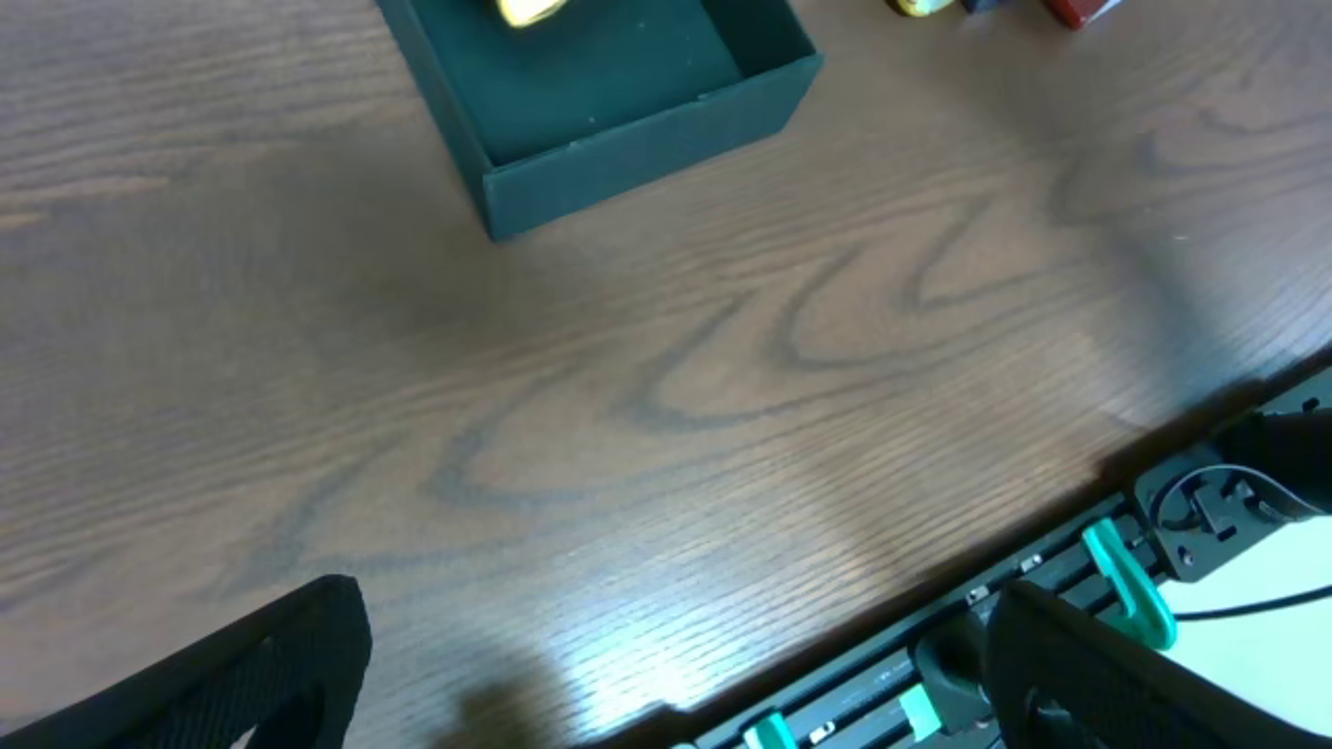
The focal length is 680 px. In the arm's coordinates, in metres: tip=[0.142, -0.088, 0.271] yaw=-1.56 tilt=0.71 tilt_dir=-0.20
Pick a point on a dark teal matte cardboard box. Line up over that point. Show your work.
Dark teal matte cardboard box: pixel (590, 100)
Spot straight below the gripper: (569, 556)
Gap right in the image ≈ -0.001 m
Gap up in the image ≈ 0.278 m
Image right, in the arm's axes = (cos(yaw), sin(yaw)) = (cos(-1.56), sin(-1.56)) = (0.011, -1.000)
Image up, in the arm's axes = (-sin(yaw), cos(yaw)) = (1.000, 0.011)
Move = gap right * image right + gap up * image up = -0.001 * (0.011, -1.000) + 0.278 * (1.000, 0.011) = (0.278, 0.004) m
Goal = tip + move = (0.142, -0.088) + (0.278, 0.004) = (0.420, -0.084) m
Length of the move = sqrt(0.278^2 + 0.004^2) = 0.278 m
Lined up before the move (within 0.02 m)? 0.278 >= 0.02, so no
